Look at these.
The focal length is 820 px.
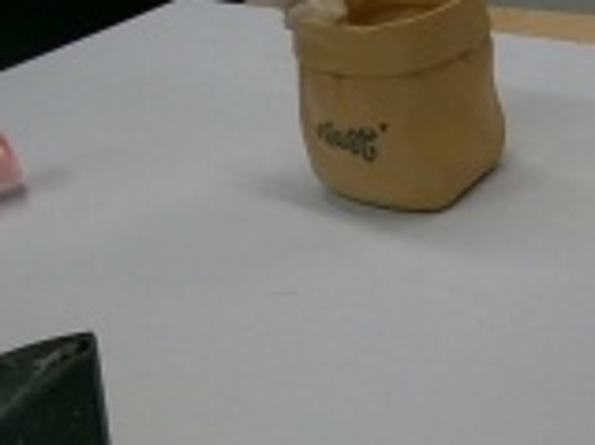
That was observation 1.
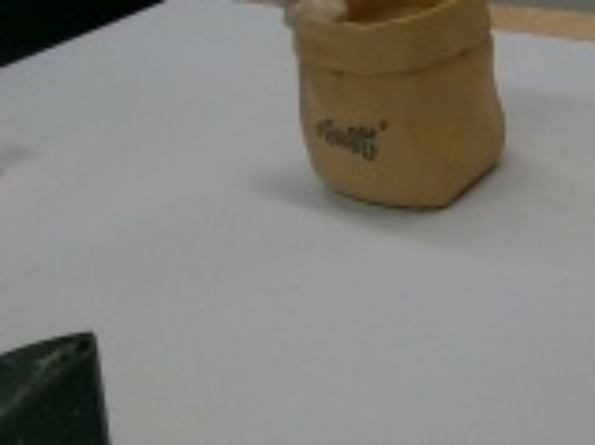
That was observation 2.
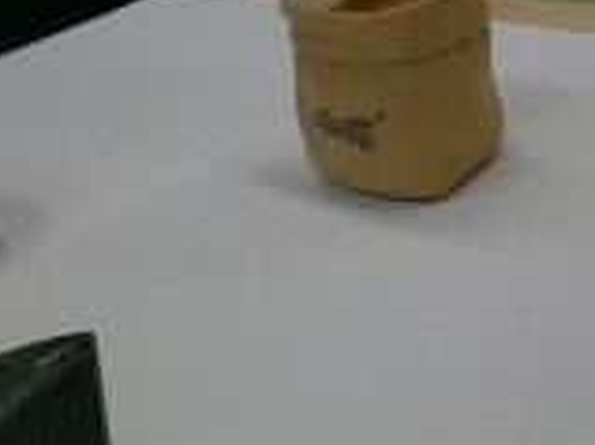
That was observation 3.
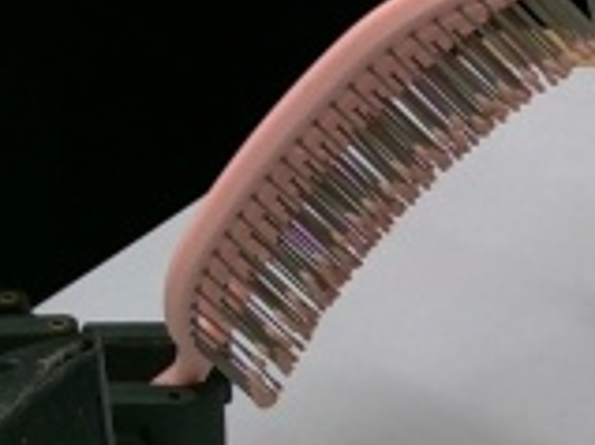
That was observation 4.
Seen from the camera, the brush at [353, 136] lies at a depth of 7 inches.
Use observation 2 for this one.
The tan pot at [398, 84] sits 12 inches from the camera.
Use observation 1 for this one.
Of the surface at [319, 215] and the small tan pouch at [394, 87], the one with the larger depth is the surface at [319, 215].
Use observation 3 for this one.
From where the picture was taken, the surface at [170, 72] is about 21 inches away.
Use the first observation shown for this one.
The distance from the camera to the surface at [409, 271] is 12 inches.
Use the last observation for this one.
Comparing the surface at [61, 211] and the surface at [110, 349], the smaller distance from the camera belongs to the surface at [110, 349].
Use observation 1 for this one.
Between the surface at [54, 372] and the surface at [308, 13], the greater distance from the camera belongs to the surface at [308, 13].
